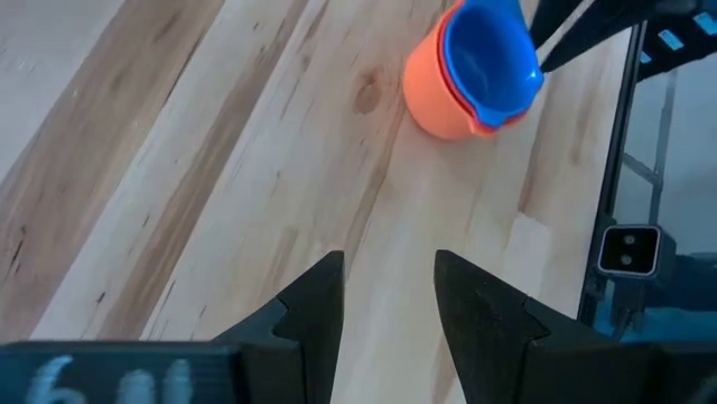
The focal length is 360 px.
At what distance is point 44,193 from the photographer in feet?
0.594

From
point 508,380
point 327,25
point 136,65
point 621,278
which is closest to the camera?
point 508,380

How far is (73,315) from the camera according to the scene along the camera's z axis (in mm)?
180

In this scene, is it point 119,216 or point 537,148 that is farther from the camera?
point 537,148

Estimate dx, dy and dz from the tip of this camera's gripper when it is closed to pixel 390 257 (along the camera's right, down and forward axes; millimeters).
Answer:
(11, 17, 144)

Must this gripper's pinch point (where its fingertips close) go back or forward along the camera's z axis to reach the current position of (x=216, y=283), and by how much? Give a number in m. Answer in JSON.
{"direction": "forward", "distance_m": 0.099}

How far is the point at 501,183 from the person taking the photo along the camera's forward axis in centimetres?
30.3

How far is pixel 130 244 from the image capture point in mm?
193

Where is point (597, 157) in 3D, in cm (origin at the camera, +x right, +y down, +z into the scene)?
(23.5, -4.7, 35.7)

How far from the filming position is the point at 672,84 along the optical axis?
2034 mm

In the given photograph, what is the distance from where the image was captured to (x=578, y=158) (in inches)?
13.58

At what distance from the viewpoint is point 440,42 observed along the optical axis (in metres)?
0.221

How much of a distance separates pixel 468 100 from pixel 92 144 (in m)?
0.214

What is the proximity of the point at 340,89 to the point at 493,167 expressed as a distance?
0.142m

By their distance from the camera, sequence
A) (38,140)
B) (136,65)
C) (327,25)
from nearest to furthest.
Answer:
(38,140), (136,65), (327,25)

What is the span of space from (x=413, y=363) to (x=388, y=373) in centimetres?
2.1

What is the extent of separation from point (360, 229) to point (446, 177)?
0.083 meters

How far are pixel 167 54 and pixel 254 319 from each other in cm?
20.5

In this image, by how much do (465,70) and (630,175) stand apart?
1.938m

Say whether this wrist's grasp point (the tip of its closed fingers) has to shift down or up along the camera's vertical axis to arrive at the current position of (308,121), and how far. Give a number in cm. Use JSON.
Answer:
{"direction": "up", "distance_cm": 7.4}

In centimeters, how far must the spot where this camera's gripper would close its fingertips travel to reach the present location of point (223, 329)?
14.2

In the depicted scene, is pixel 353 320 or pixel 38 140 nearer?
pixel 38 140

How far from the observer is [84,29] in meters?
0.196

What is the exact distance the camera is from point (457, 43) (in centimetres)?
25.4

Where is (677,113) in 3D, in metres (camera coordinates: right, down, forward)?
(1.772, -0.511, 2.010)

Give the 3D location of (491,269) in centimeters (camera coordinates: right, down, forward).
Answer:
(10.4, 5.1, 28.8)

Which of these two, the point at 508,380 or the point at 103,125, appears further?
the point at 103,125
